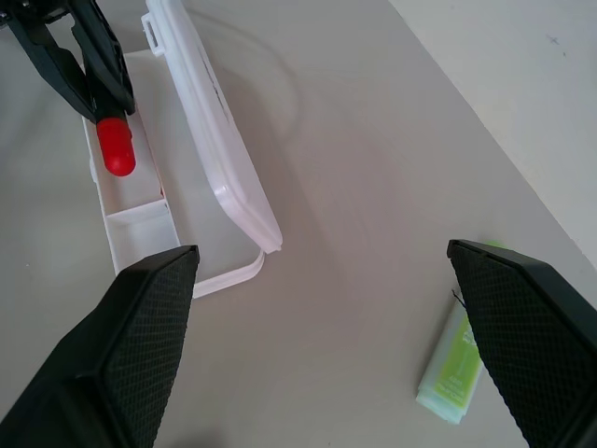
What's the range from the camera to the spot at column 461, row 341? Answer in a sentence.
The depth is 19.5 cm.
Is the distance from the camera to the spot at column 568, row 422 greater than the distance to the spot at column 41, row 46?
No.
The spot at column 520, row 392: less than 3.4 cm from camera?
No.
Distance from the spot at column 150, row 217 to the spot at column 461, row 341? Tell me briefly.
Approximately 19.5 cm.
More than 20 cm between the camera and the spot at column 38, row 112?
Yes.
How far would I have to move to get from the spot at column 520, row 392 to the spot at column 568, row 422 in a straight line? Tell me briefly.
roughly 1.2 cm
